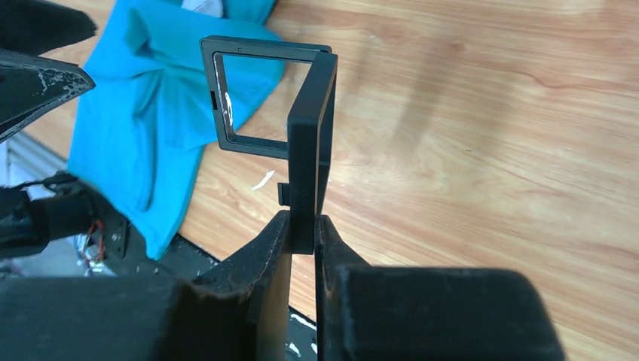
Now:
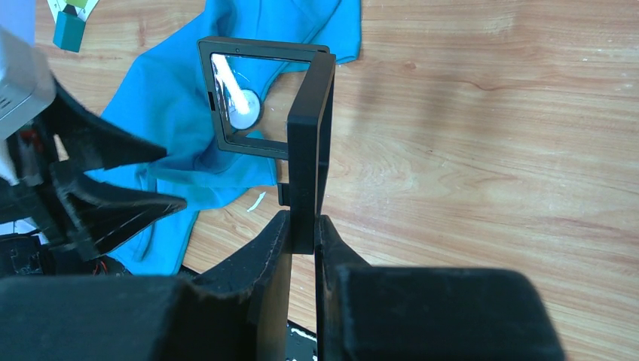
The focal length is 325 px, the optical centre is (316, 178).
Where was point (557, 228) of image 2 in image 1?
[604, 256]
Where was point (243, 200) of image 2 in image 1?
[248, 175]
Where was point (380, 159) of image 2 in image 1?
[407, 152]
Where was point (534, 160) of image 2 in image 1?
[593, 178]
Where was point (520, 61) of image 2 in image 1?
[600, 55]
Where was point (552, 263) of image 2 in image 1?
[591, 293]
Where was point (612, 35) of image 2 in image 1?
out of view
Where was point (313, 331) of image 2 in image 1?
[314, 321]
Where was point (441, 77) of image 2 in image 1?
[495, 65]
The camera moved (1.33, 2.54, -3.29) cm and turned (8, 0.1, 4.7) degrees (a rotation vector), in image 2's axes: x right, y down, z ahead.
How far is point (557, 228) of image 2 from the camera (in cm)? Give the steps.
Match in image 1: (604, 256)
Lens distortion: small
Corrected for the turn = (604, 256) rotated by (-8, -0.1, -4.7) degrees = (622, 280)
Disparity in x = 622 - 557 = 65 px
Pixels from centre = 622 - 316 = 306 px
Depth = (focal length * move right - pixels from centre * move ahead) / disparity = (325 * 1.33 - 306 * (-3.29)) / 65 = (432.25 - (-1006.74)) / 65 = 1438.99 / 65 = 22.1 cm
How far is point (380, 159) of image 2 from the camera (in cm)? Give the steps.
Match in image 1: (407, 152)
Lens distortion: small
Corrected for the turn = (407, 152) rotated by (-8, -0.1, -4.7) degrees = (406, 190)
Disparity in y = 190 - 159 = 31 px
Pixels from centre = 190 - 178 = 12 px
Depth = (focal length * move down - pixels from centre * move ahead) / disparity = (325 * 2.54 - 12 * (-3.29)) / 31 = (825.5 - (-39.48)) / 31 = 864.98 / 31 = 27.9 cm
